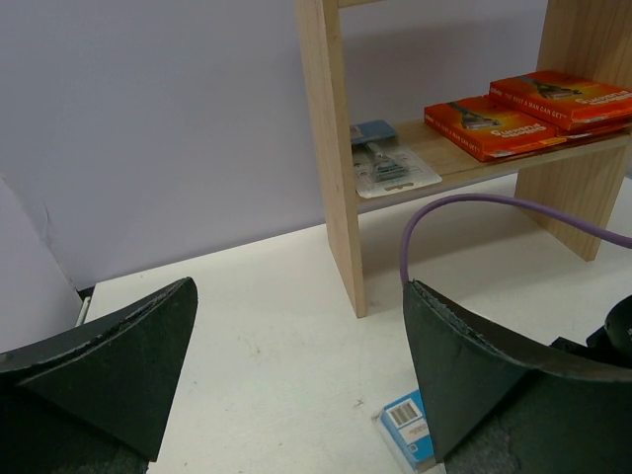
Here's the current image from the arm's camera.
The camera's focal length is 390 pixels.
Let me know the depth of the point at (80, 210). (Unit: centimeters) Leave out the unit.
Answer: 68.0
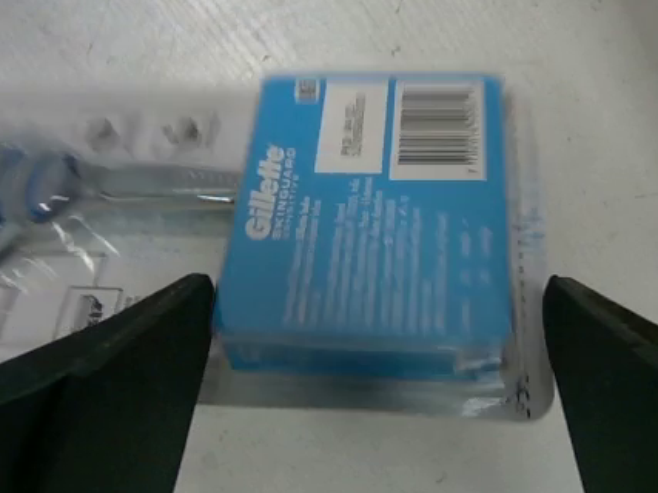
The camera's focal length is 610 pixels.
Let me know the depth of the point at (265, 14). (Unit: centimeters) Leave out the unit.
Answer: 23.6
